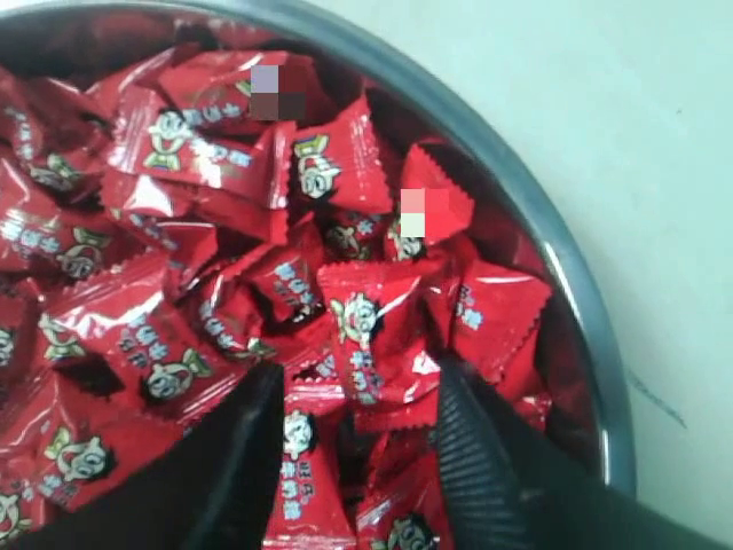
- Please compare the spot at (156,177) and the spot at (629,358) and say which is nearer to the camera.
= spot at (156,177)
- hey which is further back, the spot at (186,293) or the spot at (511,486)
= spot at (186,293)
- the depth at the spot at (22,157) (centimetres)? Just the number.
= 14.0
